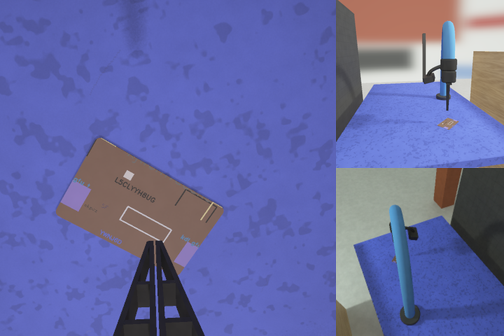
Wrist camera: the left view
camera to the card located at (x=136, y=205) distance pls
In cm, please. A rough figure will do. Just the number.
18
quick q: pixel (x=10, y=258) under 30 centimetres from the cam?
yes
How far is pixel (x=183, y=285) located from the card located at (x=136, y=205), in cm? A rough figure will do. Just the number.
6
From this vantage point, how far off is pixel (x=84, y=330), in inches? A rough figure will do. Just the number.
8
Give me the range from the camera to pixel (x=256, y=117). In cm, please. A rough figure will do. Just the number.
17
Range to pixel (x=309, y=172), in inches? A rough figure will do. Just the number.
7
